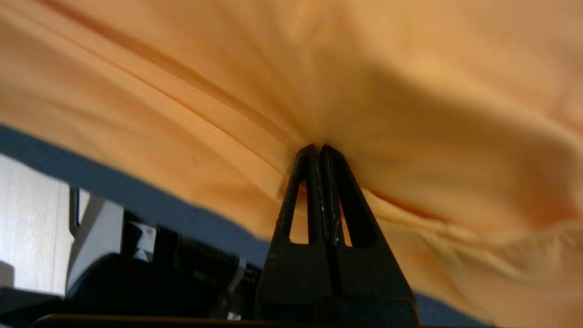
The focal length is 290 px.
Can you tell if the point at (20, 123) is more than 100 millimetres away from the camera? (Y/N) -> Y
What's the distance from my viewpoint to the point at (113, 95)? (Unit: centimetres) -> 13 centimetres
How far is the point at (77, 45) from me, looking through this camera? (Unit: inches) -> 5 inches
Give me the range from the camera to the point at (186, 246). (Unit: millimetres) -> 616 millimetres
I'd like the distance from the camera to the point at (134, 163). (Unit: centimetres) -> 14 centimetres
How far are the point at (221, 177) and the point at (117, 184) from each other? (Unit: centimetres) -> 7 centimetres
